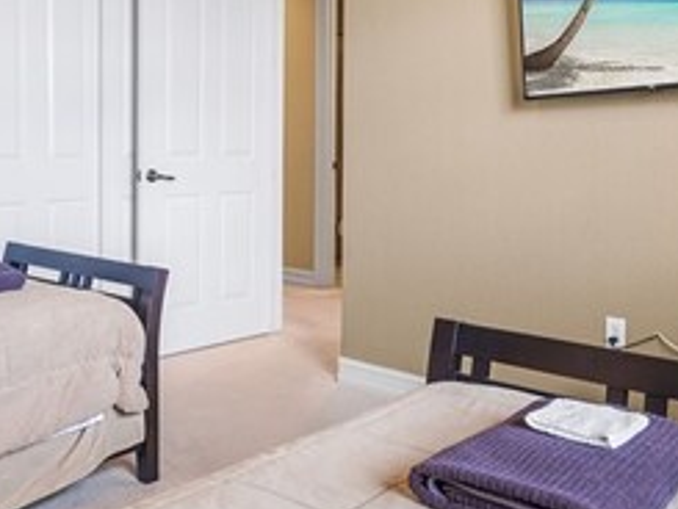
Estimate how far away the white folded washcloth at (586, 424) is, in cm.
137.3
